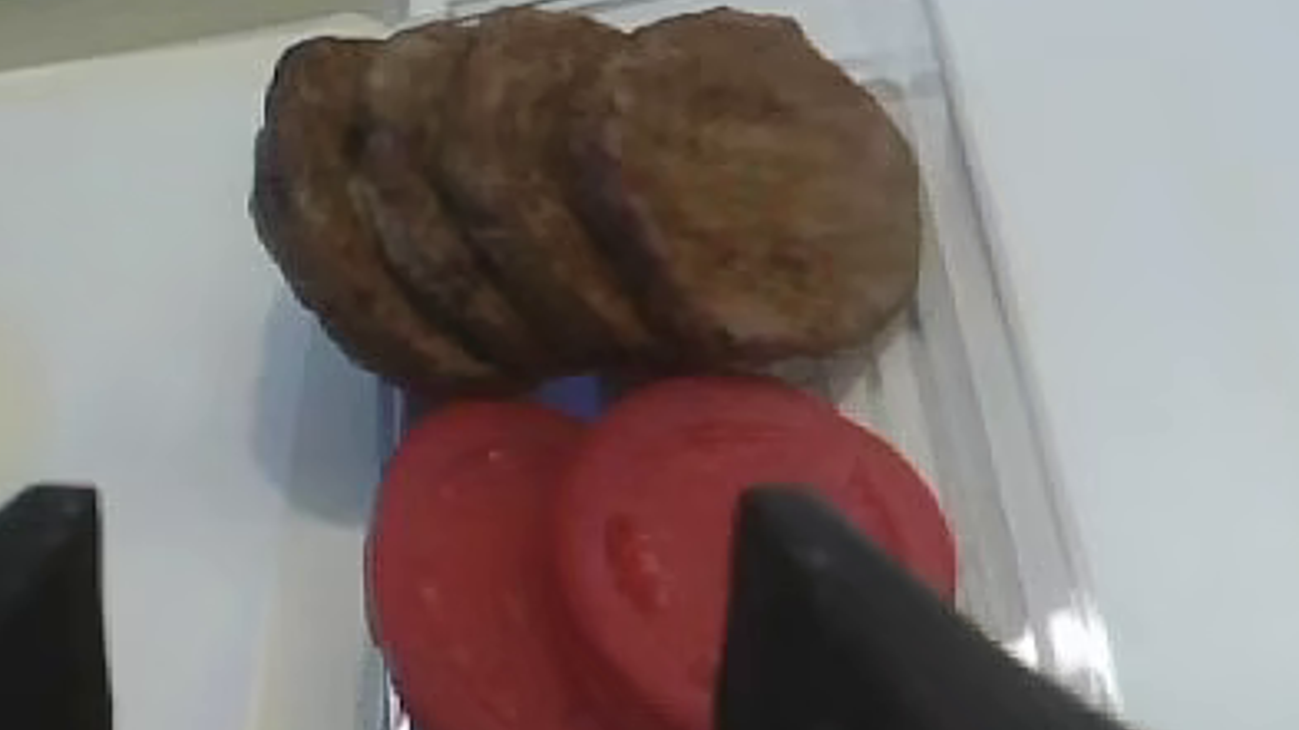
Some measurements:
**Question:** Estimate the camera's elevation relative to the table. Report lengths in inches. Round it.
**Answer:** 14 inches.

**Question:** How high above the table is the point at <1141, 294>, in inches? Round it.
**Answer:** 0 inches.

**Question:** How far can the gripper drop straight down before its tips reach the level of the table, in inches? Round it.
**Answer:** 9 inches.

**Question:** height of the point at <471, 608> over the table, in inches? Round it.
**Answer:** 2 inches.

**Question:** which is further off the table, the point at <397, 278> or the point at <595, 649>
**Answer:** The point at <397, 278>.

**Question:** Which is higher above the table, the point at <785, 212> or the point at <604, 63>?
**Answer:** The point at <604, 63>.

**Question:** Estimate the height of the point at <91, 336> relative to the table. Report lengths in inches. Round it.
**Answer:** 0 inches.

